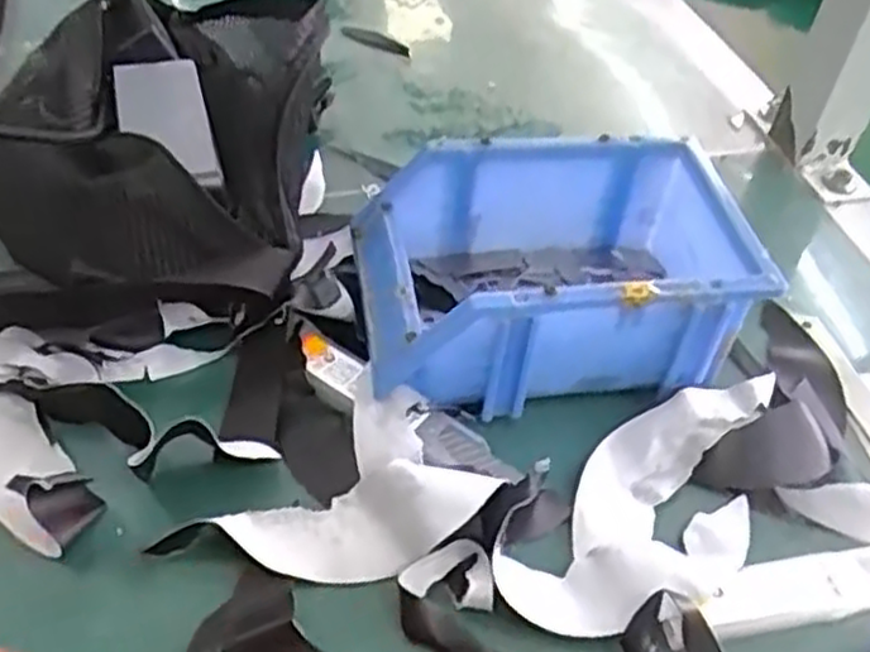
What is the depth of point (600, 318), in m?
0.39
